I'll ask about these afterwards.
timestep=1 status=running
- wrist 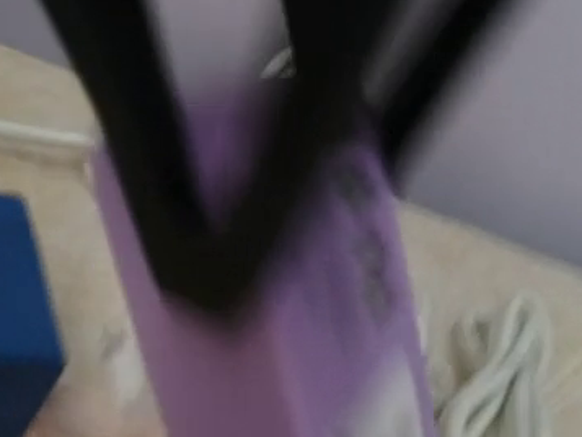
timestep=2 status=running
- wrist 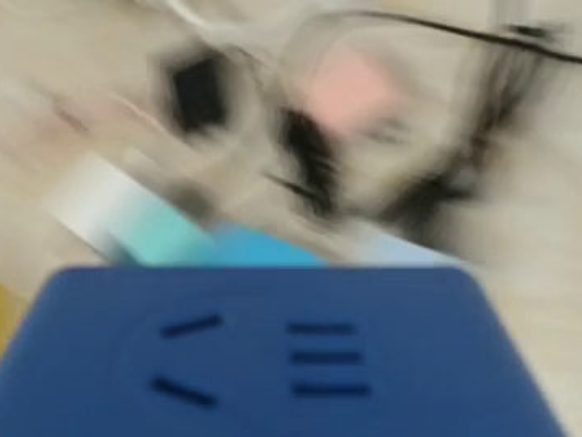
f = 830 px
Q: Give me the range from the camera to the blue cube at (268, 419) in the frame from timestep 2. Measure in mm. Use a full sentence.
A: Seen from the camera, the blue cube at (268, 419) in the frame from timestep 2 lies at a depth of 80 millimetres.
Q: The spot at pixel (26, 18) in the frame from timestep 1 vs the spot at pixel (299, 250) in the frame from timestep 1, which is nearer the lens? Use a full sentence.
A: Looking at the spot at pixel (26, 18) in the frame from timestep 1 and the spot at pixel (299, 250) in the frame from timestep 1, what sits nearer the lens is the spot at pixel (299, 250) in the frame from timestep 1.
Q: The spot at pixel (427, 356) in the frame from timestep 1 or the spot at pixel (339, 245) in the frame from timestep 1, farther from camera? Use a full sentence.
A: As for the spot at pixel (427, 356) in the frame from timestep 1 and the spot at pixel (339, 245) in the frame from timestep 1, the farther away is the spot at pixel (427, 356) in the frame from timestep 1.
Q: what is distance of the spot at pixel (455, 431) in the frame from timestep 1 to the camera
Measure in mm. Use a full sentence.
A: The estimated depth of the spot at pixel (455, 431) in the frame from timestep 1 from the camera is 298 millimetres.
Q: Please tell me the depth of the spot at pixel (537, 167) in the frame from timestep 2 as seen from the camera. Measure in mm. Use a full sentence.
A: Seen from the camera, the spot at pixel (537, 167) in the frame from timestep 2 lies at a depth of 406 millimetres.
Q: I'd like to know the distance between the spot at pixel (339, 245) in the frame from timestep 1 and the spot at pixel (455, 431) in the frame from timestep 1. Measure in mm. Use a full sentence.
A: Taking depth into account, the spot at pixel (339, 245) in the frame from timestep 1 and the spot at pixel (455, 431) in the frame from timestep 1 are 175 millimetres apart.
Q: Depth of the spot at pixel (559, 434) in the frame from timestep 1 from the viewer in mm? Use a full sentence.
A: The camera's distance to the spot at pixel (559, 434) in the frame from timestep 1 comes out to 406 millimetres.
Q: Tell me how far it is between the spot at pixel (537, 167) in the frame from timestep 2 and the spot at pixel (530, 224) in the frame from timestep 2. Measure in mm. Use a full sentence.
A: The spot at pixel (530, 224) in the frame from timestep 2 lies at a distance from the spot at pixel (537, 167) in the frame from timestep 2 of about 31 millimetres.
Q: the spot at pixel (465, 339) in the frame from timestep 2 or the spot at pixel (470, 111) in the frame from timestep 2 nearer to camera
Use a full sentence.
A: Between the spot at pixel (470, 111) in the frame from timestep 2 and the spot at pixel (465, 339) in the frame from timestep 2, the nearer to the camera turns out to be the spot at pixel (465, 339) in the frame from timestep 2.
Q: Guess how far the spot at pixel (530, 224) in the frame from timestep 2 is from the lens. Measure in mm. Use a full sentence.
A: The estimated depth of the spot at pixel (530, 224) in the frame from timestep 2 from the camera is 395 millimetres.
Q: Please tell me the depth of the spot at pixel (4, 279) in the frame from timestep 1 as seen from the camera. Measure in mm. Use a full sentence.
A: Looking through the camera, the spot at pixel (4, 279) in the frame from timestep 1 is about 217 millimetres away.
